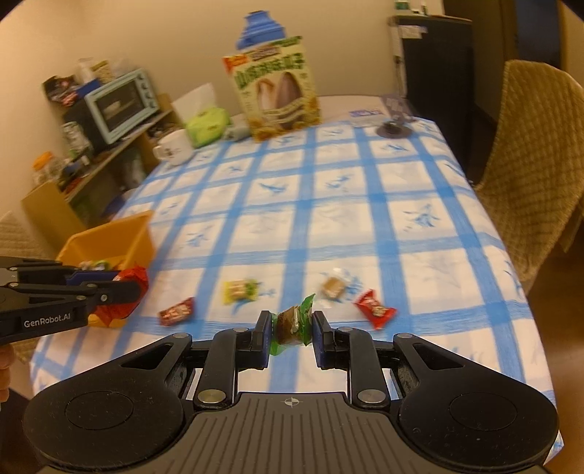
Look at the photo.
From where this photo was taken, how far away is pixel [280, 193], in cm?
around 46.6 centimeters

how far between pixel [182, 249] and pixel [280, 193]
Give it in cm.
around 19.1 centimeters

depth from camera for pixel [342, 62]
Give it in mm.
around 1030 millimeters

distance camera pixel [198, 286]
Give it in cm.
around 35.6 centimeters

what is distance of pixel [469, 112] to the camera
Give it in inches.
around 31.0 inches

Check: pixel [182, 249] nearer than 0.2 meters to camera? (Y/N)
N

